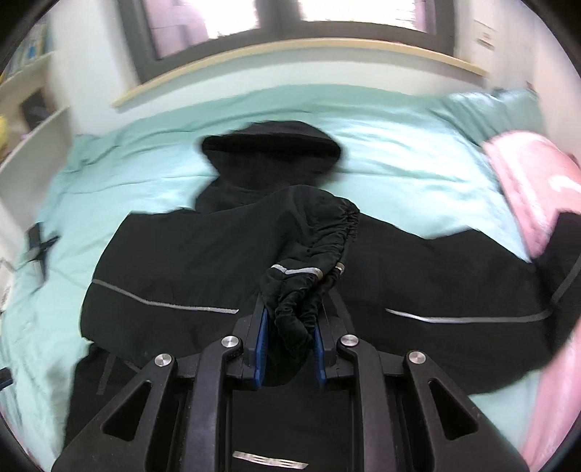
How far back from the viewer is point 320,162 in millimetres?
348

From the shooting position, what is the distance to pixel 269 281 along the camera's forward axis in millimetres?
105

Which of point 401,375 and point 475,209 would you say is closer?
point 401,375

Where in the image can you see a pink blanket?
(527, 189)

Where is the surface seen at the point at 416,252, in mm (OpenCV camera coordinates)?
(162, 15, 253)

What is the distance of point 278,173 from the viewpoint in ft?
1.200

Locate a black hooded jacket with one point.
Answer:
(189,261)

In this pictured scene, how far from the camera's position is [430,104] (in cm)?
44.4

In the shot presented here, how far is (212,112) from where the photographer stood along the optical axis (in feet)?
1.851

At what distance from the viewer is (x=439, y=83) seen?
17.07 inches

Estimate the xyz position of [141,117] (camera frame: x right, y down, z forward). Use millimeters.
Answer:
(-567, -469, 611)

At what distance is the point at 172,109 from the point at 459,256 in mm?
877

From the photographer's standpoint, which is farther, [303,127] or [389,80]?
[389,80]

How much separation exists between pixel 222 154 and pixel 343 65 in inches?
17.54

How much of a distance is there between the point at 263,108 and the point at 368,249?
1.609 feet

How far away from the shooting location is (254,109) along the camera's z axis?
537mm

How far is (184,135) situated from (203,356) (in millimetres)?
672

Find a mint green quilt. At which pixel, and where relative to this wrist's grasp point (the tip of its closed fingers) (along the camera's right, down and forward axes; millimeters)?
(392,156), offset (207, -207, 265)

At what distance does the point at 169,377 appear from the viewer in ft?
0.183

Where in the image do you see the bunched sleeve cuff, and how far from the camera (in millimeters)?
[294,287], 98 millimeters

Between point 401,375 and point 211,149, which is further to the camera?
point 211,149
